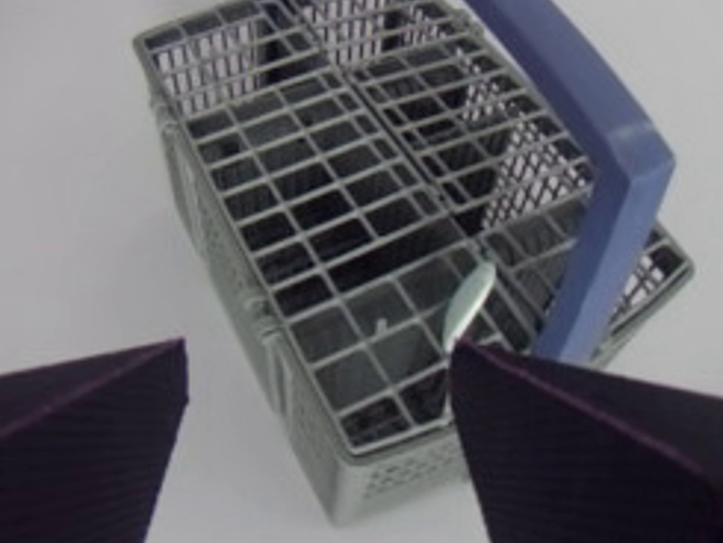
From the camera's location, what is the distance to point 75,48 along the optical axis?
453 mm

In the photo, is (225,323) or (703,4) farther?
(703,4)

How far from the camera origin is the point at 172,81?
270 millimetres

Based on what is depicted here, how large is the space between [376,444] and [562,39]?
12.0 cm

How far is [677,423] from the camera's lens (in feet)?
0.21

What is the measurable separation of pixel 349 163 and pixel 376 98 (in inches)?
1.53

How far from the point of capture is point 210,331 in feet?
1.11

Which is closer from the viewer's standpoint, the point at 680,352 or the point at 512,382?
the point at 512,382

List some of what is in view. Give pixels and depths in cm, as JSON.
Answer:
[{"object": "basket", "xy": [399, 216], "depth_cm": 24.0}]

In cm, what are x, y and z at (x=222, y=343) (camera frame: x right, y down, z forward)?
(-7.0, 3.7, 33.5)

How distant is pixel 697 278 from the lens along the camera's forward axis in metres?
0.38

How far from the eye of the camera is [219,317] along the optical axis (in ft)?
1.12

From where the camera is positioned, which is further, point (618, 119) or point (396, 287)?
point (396, 287)

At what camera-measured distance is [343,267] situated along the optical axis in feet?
0.73

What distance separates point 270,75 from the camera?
0.28 metres

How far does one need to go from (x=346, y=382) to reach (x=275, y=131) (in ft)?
0.36

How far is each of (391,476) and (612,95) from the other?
14.1 centimetres

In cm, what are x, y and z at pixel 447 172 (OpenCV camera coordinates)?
(3.2, -3.6, 24.6)
